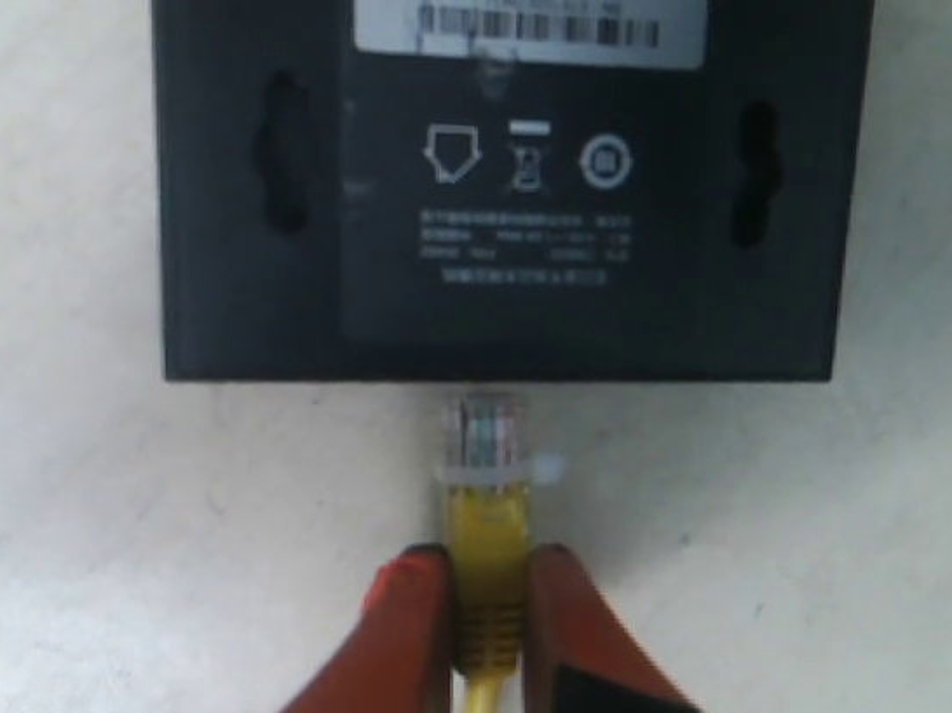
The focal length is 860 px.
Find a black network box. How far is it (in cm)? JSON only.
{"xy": [419, 190], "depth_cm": 9.6}
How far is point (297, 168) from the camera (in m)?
0.09
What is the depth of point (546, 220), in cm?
9.9
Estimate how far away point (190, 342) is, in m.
0.10
